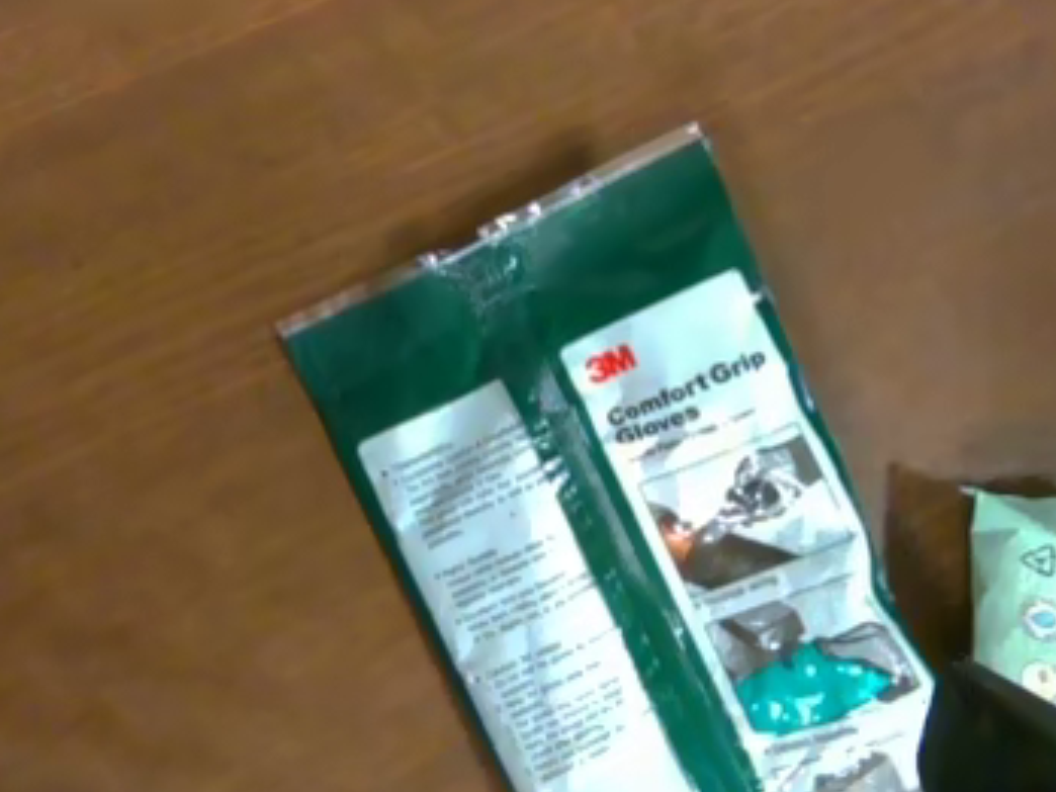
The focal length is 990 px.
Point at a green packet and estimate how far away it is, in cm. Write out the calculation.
Position in the image: (556, 386)
Edge pixels: (458, 694), (855, 504)
Size in pixels = sqrt((855 - 458)^2 + (694 - 504)^2) = 440 px
Physical size: about 13.4 cm
Distance = focal length * physical size / size in pixels = 990 * 13.4 / 440 = 30.1 cm
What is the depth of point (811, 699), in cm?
29.7
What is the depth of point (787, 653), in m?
0.298
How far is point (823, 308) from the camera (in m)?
0.328
